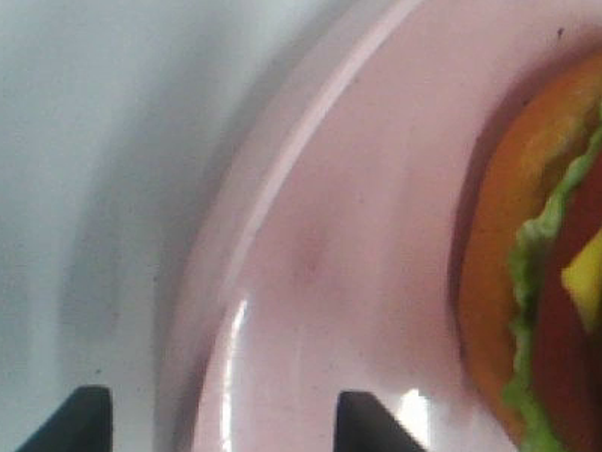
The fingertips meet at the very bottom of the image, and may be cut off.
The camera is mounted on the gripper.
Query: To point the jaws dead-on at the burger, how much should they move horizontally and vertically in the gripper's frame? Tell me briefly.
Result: You'd go 2.6 inches to the right and 0.7 inches up.
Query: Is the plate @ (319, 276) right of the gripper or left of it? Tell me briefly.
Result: The plate? right.
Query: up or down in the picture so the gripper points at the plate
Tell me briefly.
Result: Go up to aim at the plate.
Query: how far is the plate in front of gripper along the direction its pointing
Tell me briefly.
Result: Around 1.6 inches to go.
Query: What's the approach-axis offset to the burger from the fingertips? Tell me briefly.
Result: Around 1.1 inches to go.
